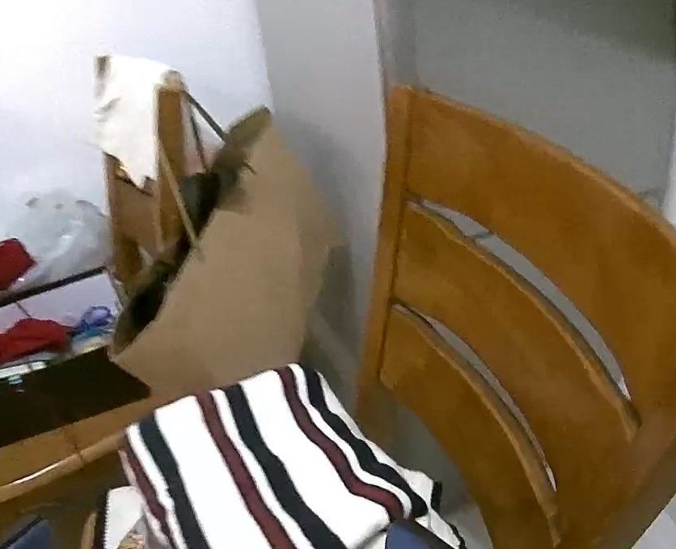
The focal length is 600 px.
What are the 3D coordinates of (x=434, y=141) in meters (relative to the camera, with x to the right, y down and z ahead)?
(0.089, -0.121, 0.536)

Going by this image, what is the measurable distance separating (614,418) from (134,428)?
39.9 cm

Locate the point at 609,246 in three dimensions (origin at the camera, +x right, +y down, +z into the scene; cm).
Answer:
(17.3, -2.4, 35.9)

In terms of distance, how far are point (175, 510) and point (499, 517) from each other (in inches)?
10.72

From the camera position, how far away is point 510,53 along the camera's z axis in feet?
2.450

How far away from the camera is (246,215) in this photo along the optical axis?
2.471 feet

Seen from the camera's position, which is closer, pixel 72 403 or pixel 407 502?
pixel 407 502

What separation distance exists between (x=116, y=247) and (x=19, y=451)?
0.423m

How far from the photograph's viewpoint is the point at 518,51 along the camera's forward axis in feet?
2.462

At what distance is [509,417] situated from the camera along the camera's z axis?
0.491 m

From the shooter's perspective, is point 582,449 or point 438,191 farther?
point 438,191

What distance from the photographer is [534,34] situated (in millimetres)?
746

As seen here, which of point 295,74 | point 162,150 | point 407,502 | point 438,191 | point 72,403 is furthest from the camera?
point 295,74

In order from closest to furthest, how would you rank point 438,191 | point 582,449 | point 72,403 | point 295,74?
point 582,449
point 438,191
point 72,403
point 295,74

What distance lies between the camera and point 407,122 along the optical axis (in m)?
0.560

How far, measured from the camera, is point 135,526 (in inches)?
26.05

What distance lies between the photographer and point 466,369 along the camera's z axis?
1.798 ft

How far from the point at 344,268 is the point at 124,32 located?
1.947 ft

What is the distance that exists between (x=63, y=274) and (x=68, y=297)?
2.00 inches

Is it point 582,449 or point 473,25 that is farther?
point 473,25

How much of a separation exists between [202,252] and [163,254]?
5.5cm

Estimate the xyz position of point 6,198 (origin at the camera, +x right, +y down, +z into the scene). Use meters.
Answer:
(-0.627, -0.169, 1.043)

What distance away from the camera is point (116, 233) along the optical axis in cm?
107.0
